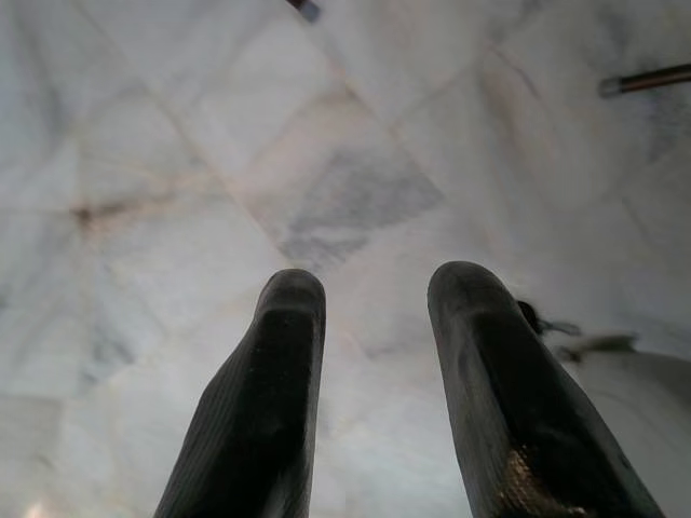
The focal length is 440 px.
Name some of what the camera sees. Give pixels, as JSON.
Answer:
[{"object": "floor", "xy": [162, 162]}]

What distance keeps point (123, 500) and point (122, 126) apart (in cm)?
63.5

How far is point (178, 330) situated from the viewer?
2.304 ft

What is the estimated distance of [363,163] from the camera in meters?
0.665

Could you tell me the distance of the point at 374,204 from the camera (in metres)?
0.662

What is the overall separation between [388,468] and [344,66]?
0.612 meters

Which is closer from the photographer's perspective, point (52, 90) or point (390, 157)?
point (390, 157)

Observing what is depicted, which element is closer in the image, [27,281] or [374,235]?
[374,235]

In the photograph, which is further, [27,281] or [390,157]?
[27,281]

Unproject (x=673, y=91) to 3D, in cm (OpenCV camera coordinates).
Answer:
(45.9, -24.5, 62.5)

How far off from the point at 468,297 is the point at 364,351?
591mm

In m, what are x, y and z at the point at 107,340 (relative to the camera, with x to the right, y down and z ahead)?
(-0.407, 0.130, 0.729)

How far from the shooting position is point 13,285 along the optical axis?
0.771m

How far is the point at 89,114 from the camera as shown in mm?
782

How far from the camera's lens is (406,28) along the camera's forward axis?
660 millimetres

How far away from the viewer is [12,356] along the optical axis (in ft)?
2.525

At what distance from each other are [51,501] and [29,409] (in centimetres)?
16.3

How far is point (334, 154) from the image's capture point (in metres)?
0.670
